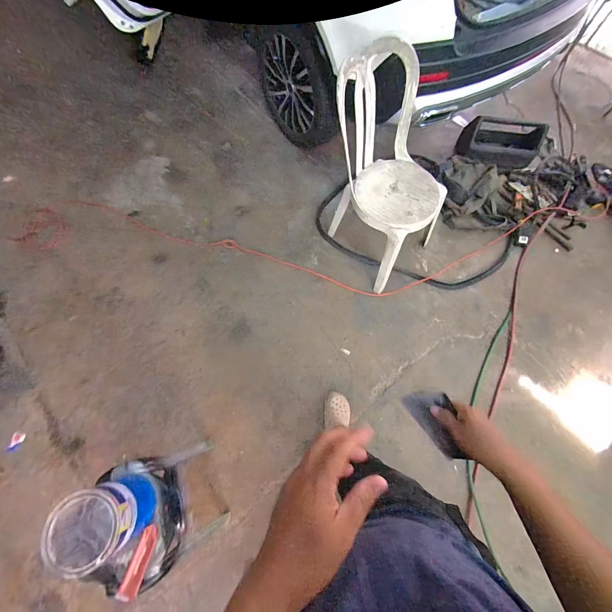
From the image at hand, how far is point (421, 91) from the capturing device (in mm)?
1469

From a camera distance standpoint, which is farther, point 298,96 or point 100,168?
point 100,168

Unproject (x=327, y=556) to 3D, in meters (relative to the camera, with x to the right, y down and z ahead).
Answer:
(0.018, 0.209, 0.246)

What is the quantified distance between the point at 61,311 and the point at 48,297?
0.12m

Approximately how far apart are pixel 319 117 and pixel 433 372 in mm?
1588

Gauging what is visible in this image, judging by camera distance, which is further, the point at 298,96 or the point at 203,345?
the point at 298,96

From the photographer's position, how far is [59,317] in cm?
167.6

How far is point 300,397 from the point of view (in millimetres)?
1455

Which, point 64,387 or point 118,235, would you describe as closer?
point 64,387

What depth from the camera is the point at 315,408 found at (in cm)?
141.5

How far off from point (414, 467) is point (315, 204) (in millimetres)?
1559

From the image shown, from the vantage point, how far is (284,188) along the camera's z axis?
2029mm

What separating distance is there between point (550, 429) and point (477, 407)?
33.7cm

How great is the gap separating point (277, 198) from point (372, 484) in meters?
1.98

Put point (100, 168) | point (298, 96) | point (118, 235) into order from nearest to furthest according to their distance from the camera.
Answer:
point (298, 96) < point (118, 235) < point (100, 168)

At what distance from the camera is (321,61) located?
154.0 cm

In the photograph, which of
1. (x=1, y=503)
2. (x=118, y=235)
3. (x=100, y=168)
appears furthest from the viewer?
(x=100, y=168)

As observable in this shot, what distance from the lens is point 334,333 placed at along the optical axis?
1.58 m

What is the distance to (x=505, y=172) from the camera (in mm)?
2103

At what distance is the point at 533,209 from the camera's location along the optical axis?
1873 millimetres

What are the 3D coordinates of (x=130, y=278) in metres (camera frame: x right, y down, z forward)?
(-1.079, -0.167, 1.811)

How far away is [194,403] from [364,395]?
0.82 metres

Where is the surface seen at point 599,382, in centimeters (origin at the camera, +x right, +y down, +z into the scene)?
(146.0, 37.8, 146.7)
